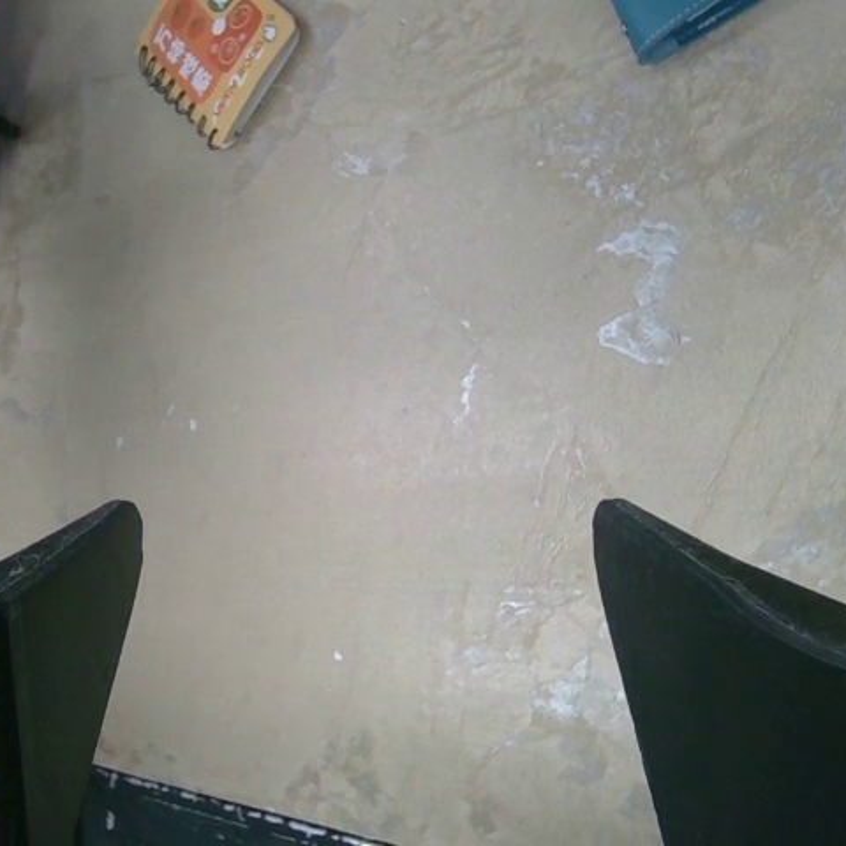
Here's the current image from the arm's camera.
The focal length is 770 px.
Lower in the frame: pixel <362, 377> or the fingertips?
the fingertips
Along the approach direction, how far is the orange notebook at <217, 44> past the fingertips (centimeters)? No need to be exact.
36
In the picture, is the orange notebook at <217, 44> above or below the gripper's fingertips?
above
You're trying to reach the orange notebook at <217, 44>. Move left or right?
left
